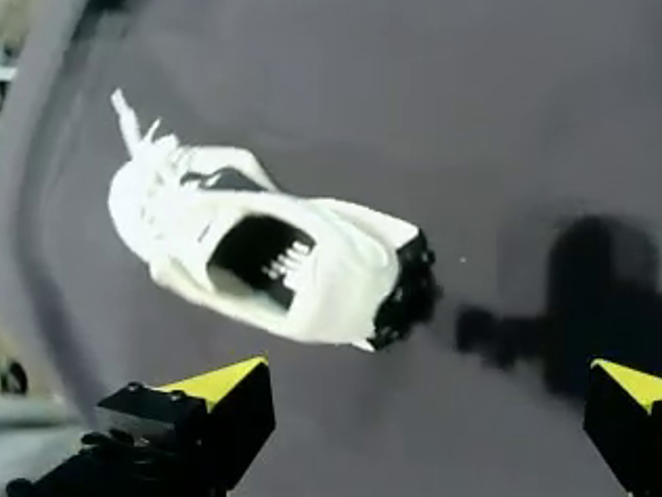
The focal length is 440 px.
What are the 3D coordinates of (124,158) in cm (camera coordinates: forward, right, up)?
(44.8, -23.5, 9.2)

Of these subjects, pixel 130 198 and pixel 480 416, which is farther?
pixel 130 198

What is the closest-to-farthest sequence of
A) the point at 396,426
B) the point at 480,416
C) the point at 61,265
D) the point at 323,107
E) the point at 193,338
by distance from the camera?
the point at 480,416
the point at 396,426
the point at 323,107
the point at 193,338
the point at 61,265

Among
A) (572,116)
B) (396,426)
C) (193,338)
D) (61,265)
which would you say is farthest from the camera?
(61,265)

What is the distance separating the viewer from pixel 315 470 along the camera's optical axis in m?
0.337

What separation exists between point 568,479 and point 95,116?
61.2cm

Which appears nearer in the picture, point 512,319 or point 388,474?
point 512,319

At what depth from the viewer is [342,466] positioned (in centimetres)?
32.6

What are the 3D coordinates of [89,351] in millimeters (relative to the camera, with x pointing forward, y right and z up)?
(486, -310, -131)

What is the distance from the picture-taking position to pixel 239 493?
377 millimetres

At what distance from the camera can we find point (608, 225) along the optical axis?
0.237 meters

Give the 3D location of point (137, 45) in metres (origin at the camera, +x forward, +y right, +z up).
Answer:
(0.451, -0.243, 0.228)

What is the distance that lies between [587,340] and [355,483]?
21.1cm

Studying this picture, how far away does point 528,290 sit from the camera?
10.32 inches

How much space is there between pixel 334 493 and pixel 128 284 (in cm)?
29.0

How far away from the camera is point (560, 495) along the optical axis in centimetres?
24.9

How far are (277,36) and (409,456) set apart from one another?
1.170 ft

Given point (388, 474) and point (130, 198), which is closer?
point (388, 474)

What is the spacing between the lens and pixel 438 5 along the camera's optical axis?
28.7 centimetres

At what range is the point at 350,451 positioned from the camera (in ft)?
1.057

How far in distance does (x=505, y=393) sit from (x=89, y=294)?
46.6 centimetres

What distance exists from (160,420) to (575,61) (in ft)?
0.987

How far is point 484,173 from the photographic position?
0.900ft
